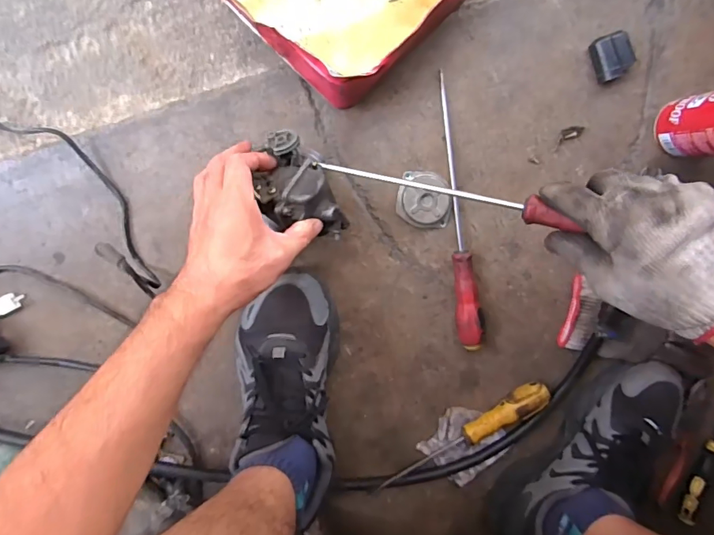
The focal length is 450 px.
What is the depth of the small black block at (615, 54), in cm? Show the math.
Edges: (605, 35), (619, 78)
Actual size across the view: about 4.9 cm
Size in pixels = sqrt((619 - 605)^2 + (78 - 35)^2) = 45 px
Distance = focal length * actual size / size in pixels = 450 * 4.9 / 45 = 49.0 cm
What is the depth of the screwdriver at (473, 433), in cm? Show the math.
Edges: (375, 489), (548, 402)
Actual size across the view: about 23.7 cm
Size in pixels = sqrt((548 - 375)^2 + (489 - 402)^2) = 194 px
Distance = focal length * actual size / size in pixels = 450 * 23.7 / 194 = 55.0 cm
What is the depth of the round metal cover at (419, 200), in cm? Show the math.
Edges: (423, 171), (423, 228)
Actual size across the view: about 6.5 cm
Size in pixels = 228 - 171 = 57 px
Distance = focal length * actual size / size in pixels = 450 * 6.5 / 57 = 51.3 cm
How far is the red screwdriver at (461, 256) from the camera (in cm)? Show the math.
Edges: (443, 72), (463, 347)
Actual size across the view: about 30.6 cm
Size in pixels = sqrt((463 - 443)^2 + (347 - 72)^2) = 276 px
Distance = focal length * actual size / size in pixels = 450 * 30.6 / 276 = 49.9 cm
